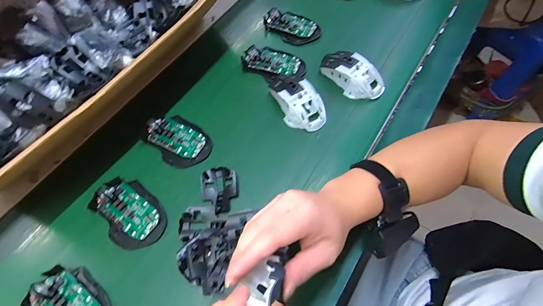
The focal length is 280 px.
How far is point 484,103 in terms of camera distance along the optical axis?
3.641 ft

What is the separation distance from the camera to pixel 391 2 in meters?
0.595

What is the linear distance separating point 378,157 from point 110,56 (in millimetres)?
395

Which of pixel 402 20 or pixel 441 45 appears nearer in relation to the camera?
pixel 441 45

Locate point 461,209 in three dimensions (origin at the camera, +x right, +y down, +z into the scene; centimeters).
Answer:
(36.4, 10.7, 54.5)

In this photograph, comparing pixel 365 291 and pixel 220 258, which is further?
pixel 365 291

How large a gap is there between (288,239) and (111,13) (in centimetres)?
44.8

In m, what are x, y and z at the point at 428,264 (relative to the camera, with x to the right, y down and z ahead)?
(0.260, 0.184, 0.470)

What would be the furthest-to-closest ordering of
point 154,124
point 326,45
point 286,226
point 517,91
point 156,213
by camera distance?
point 517,91 > point 326,45 > point 154,124 > point 156,213 > point 286,226

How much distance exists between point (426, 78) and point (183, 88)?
1.686 ft

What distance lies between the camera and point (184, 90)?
682mm

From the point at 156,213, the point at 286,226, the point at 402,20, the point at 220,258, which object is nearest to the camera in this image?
the point at 286,226

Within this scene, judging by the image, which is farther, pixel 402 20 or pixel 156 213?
pixel 402 20

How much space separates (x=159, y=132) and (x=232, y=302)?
1.035 feet

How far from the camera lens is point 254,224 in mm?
262

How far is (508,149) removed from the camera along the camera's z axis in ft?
1.010

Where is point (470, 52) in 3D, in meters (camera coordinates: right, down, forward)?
(0.905, -0.459, 1.296)

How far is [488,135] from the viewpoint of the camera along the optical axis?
0.328 meters

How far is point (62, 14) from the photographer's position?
38.6 centimetres

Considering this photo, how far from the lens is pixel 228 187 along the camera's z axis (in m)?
0.408

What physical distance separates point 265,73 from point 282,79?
54mm

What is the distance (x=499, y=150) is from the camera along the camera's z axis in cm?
31.3

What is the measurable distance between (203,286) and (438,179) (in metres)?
0.316
